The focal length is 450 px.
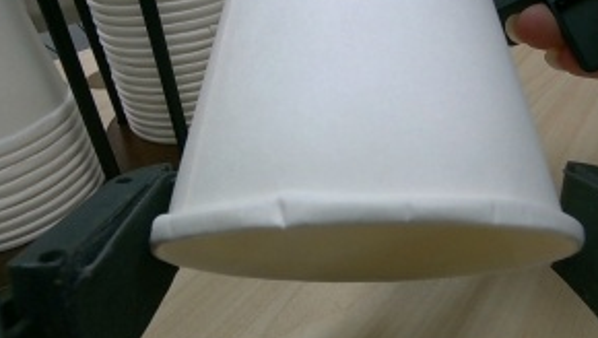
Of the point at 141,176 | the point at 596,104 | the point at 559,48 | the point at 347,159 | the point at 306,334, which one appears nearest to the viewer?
the point at 347,159

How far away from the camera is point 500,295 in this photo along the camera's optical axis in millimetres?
161

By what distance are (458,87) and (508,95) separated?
1.2cm

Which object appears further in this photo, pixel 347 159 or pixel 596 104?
pixel 596 104

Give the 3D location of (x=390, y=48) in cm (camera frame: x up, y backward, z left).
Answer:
(1.9, -7.0, -1.5)

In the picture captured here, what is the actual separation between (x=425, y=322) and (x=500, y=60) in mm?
107

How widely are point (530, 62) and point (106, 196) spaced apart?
33.0 centimetres

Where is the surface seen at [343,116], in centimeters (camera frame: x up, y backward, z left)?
(0.8, -6.6, -0.7)

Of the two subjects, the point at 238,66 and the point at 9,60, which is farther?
the point at 9,60

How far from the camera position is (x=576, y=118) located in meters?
0.255

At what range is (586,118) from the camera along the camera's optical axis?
0.833ft

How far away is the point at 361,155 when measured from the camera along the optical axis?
6.3cm

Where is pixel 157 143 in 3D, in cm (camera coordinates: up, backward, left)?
(1.4, -24.2, 7.4)

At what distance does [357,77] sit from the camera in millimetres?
68

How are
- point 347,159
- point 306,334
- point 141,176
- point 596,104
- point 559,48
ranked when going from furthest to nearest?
1. point 596,104
2. point 306,334
3. point 559,48
4. point 141,176
5. point 347,159

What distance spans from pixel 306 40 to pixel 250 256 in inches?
1.48

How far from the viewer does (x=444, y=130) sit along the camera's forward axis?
0.214ft

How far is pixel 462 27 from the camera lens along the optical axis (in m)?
0.075

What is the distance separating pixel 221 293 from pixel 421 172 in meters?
0.131

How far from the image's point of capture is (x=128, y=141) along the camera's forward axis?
0.246 metres

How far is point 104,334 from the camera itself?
0.070m

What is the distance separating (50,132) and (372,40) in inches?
6.10

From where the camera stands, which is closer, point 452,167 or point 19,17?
point 452,167
